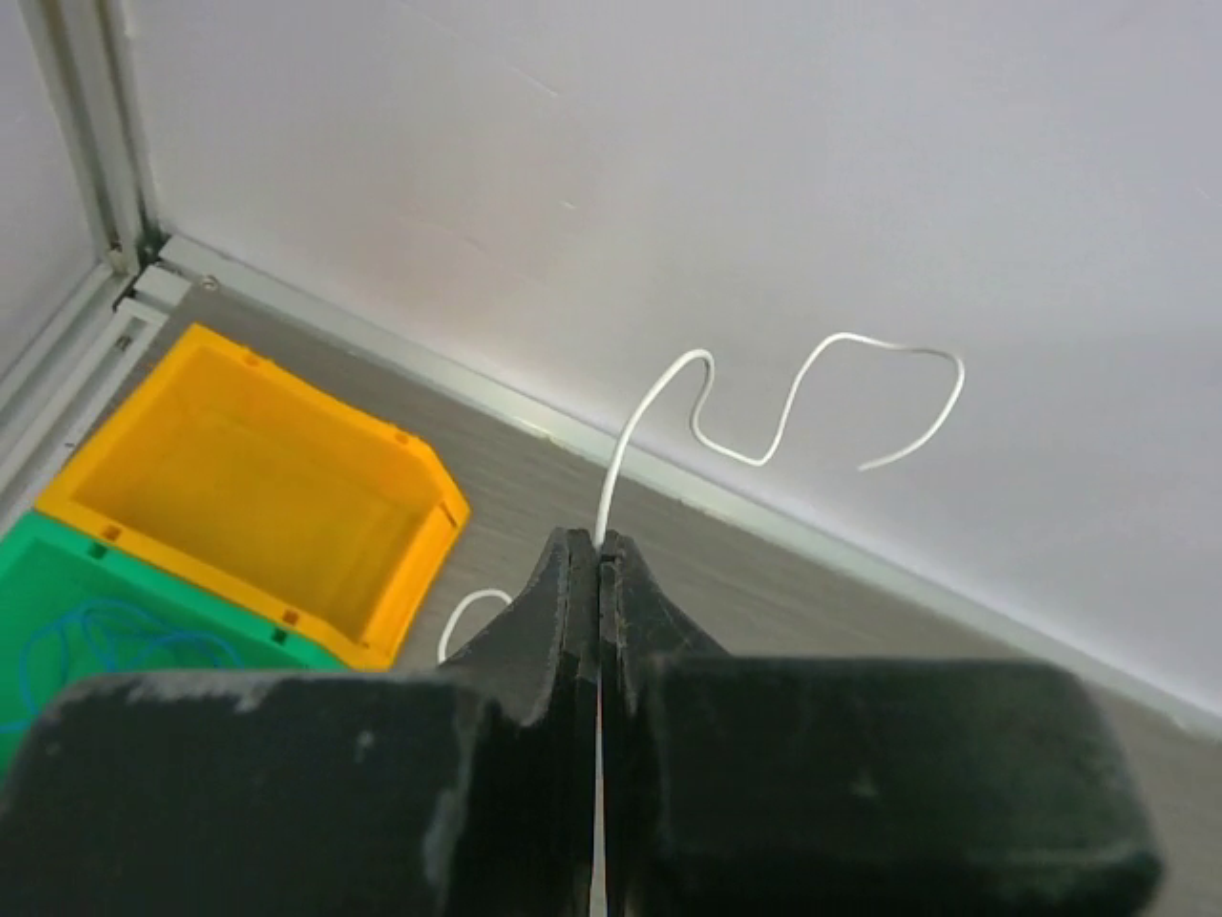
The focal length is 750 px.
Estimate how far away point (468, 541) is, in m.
0.492
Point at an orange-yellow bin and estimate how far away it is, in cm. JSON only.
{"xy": [231, 476], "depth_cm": 44.4}
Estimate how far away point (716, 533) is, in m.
0.574
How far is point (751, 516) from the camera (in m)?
0.596
